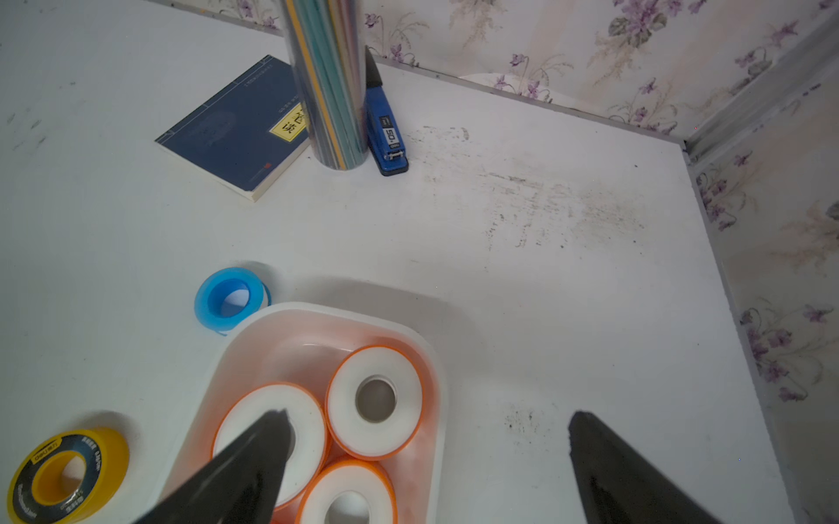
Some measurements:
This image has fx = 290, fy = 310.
Q: Sideways and up-down adjustment to point the claw at the dark blue book?
A: left: 8.3in, then up: 2.2in
Q: I need the approach-axis distance from the fingertips to the orange-rimmed roll @ (284, 395).
A: approximately 3.1in
Q: fingertips—the blue-and-white roll @ (234, 293) distance?
A: approximately 10.1in
Q: How far does the arm still need to advance before the fingertips are even with the dark blue book?
A: approximately 11.9in
Q: to reach the orange-rimmed roll @ (284, 395) do the jaws go right? Yes or no?
A: no
